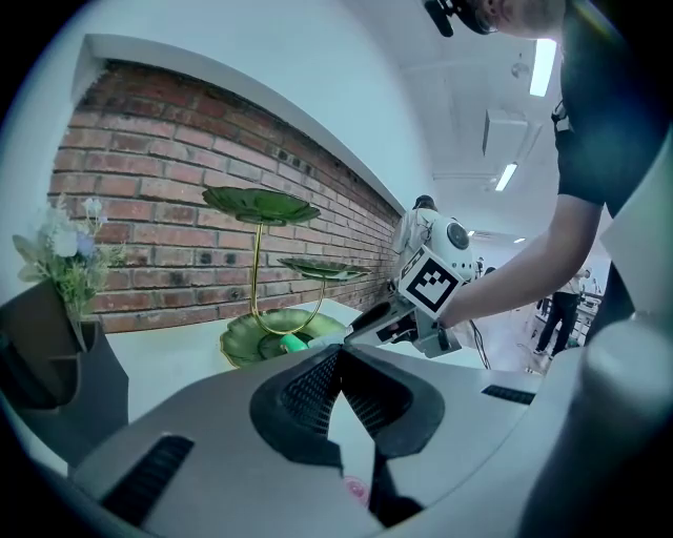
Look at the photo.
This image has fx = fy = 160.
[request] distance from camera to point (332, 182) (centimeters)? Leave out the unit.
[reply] 76.4
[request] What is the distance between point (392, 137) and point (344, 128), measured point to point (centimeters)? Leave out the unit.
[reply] 70.8
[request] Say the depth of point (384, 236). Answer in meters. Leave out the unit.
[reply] 1.408
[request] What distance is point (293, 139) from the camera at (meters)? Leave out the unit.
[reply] 0.534
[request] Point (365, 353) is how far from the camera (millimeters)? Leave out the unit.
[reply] 93
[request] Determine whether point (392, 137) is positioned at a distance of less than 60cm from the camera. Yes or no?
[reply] No.
